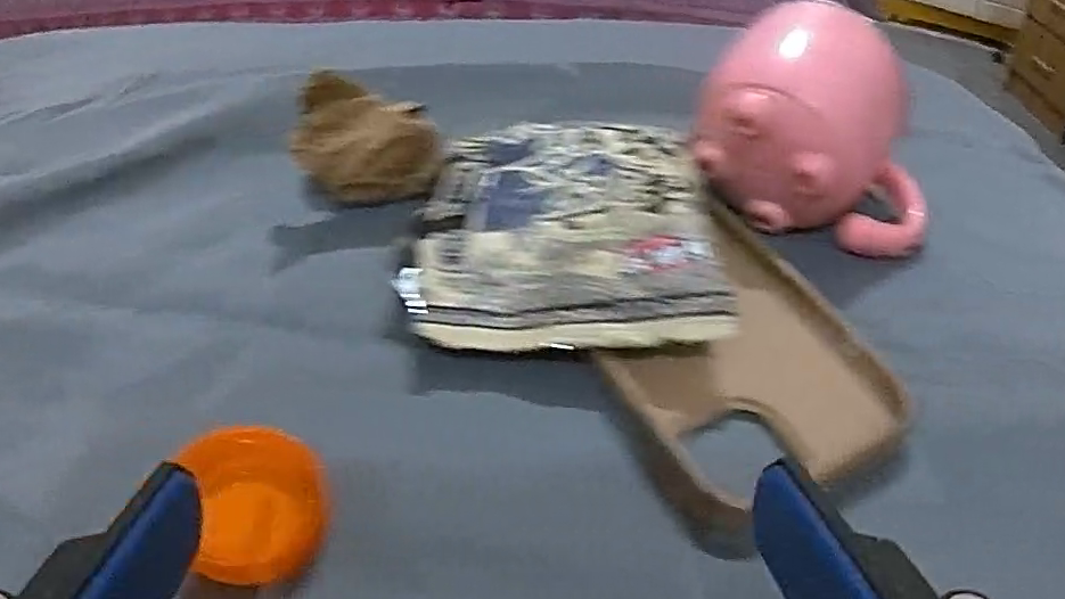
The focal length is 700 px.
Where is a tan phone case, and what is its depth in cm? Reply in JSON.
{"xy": [780, 416], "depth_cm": 17.6}
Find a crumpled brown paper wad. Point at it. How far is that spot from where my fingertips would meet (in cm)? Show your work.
Where the fingertips would meet: at (479, 456), depth ≈ 12.9 cm
Crumpled brown paper wad: at (365, 154), depth ≈ 23.8 cm
Forward = object depth - fingertip depth = 23.8 - 12.9 = 10.9 cm
Right of the fingertips ≈ -3.8 cm
Down from the fingertips ≈ -7.4 cm
Total distance = √(forward² + right² + down²) = √(10.9² + (-3.8)² + (-7.4)²) = 13.7 cm
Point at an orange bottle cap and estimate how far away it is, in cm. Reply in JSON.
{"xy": [253, 503], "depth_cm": 15.6}
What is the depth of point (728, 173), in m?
0.242
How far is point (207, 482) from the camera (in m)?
0.158
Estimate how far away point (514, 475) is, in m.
0.167
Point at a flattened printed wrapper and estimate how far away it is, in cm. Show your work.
Position in the image: (570, 234)
Opposite edges: (411, 242), (709, 231)
Size in the image = √((709 - 411)² + (242 - 231)²) = 298 px
True size ≈ 9.0 cm
Distance from the camera = focal length · true size / size in the image = 700 · 9.0 / 298 = 21.1 cm
